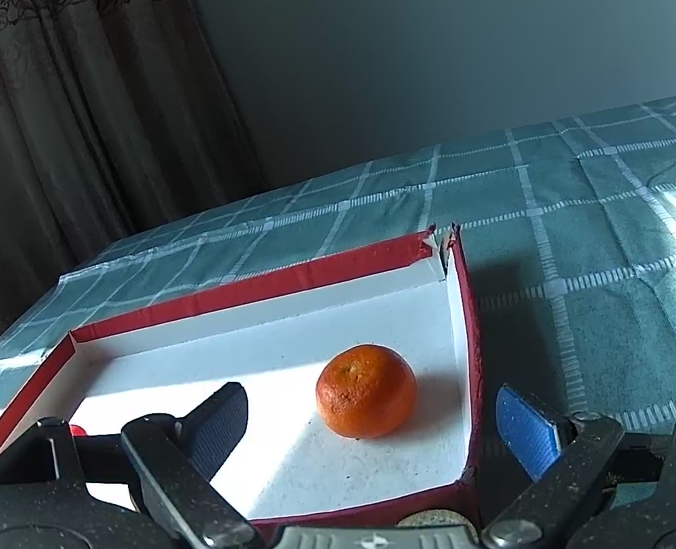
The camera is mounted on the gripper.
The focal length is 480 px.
- closest between the spot at pixel 482,13 and the spot at pixel 342,224: spot at pixel 342,224
- line length the spot at pixel 342,224 to the spot at pixel 482,13 (centimetres): 76.0
- further back: the spot at pixel 201,13 or the spot at pixel 234,397: spot at pixel 201,13
- the spot at pixel 10,368 depth from viewpoint (centimetres): 44.8
- the spot at pixel 439,29 observed depth (centimetres): 99.4
- the spot at pixel 260,450 depth value (centimetres): 23.3
